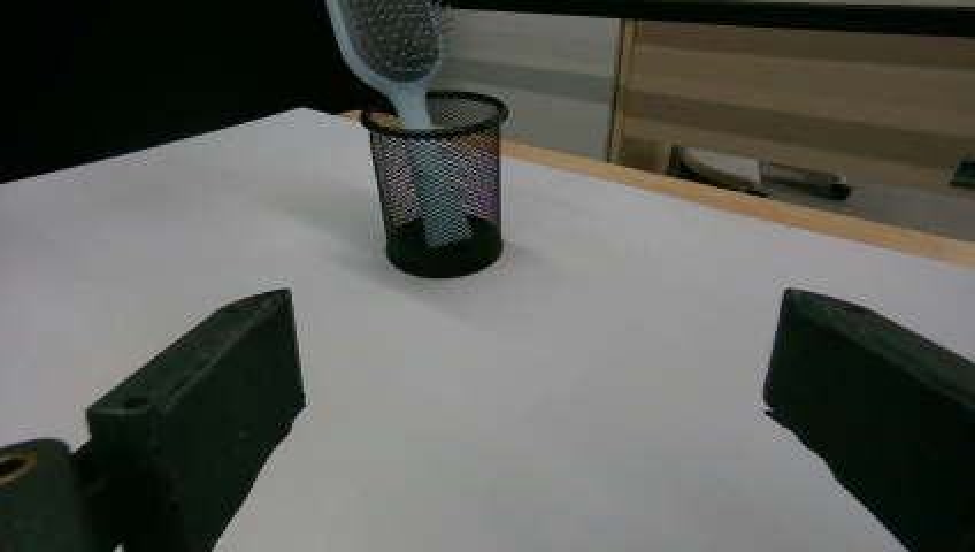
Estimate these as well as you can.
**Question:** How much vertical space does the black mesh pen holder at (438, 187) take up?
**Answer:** 97 millimeters.

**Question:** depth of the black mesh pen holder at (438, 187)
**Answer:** 294 millimeters.

